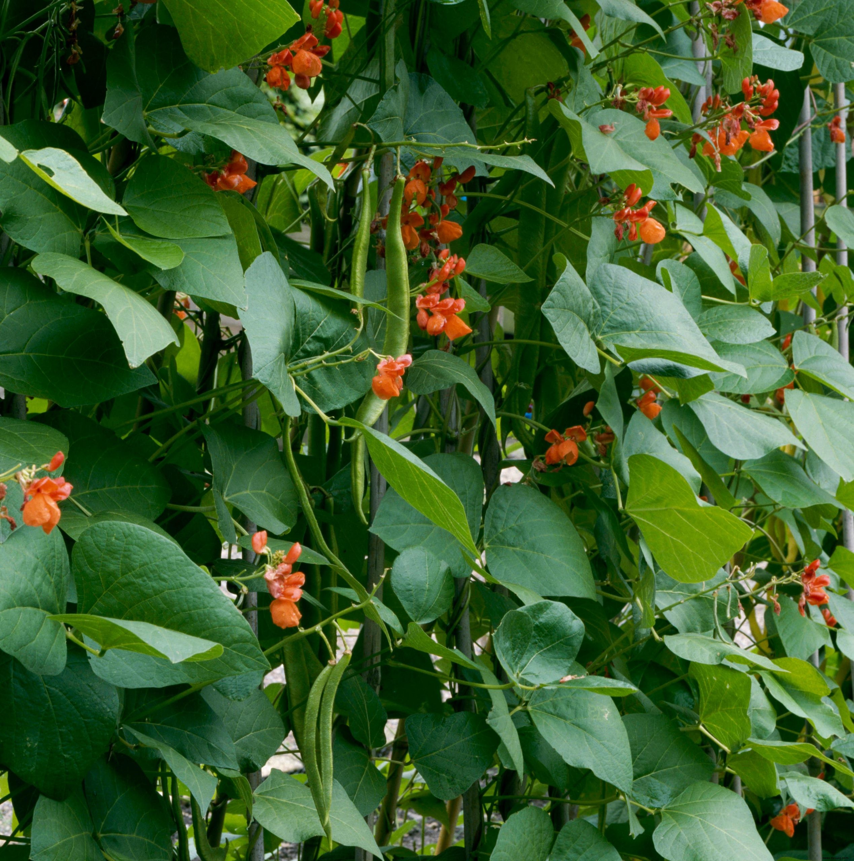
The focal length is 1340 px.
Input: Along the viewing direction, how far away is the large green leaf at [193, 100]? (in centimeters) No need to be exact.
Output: Around 86 cm
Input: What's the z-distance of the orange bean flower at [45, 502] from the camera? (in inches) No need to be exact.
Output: Around 27 in
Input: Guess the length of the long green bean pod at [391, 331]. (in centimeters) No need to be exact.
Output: Around 24 cm
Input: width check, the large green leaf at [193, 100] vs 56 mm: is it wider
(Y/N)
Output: Y
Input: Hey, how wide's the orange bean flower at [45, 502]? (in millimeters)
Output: Around 22 mm
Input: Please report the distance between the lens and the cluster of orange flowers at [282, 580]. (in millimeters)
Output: Around 816 mm
